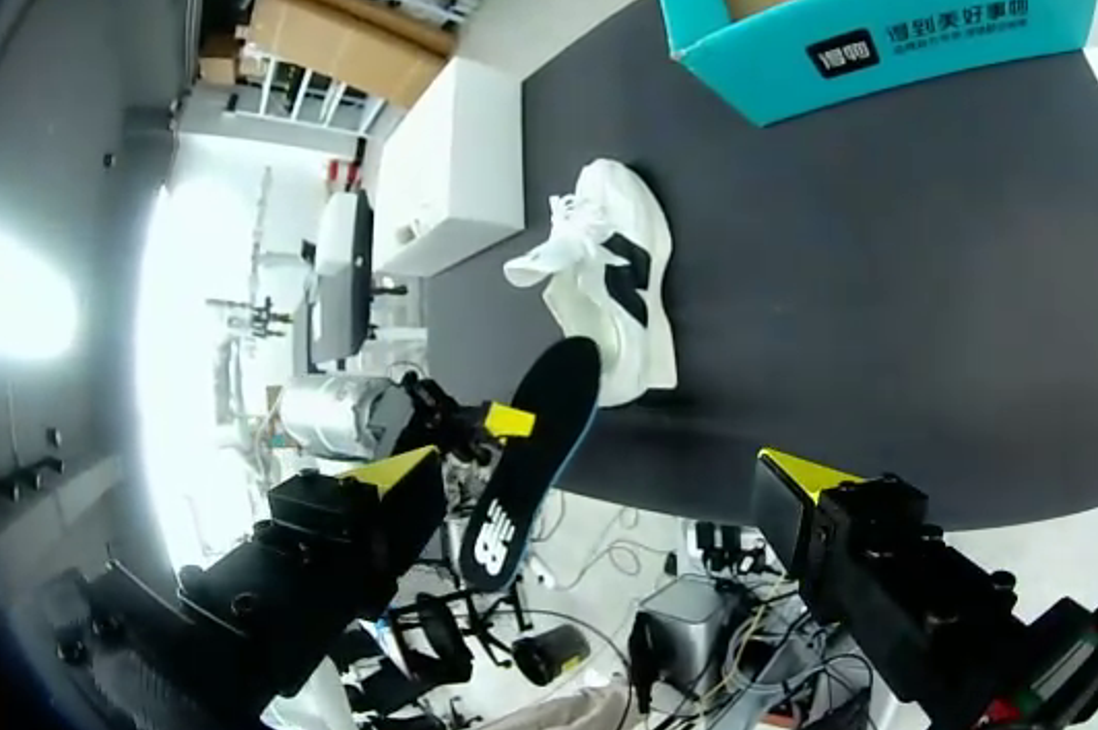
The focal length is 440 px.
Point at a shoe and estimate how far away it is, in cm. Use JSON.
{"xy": [605, 254], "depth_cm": 45.1}
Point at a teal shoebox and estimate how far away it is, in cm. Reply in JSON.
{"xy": [812, 1], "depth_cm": 22.3}
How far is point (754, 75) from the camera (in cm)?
32.2
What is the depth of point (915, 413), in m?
0.29
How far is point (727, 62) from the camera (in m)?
0.31
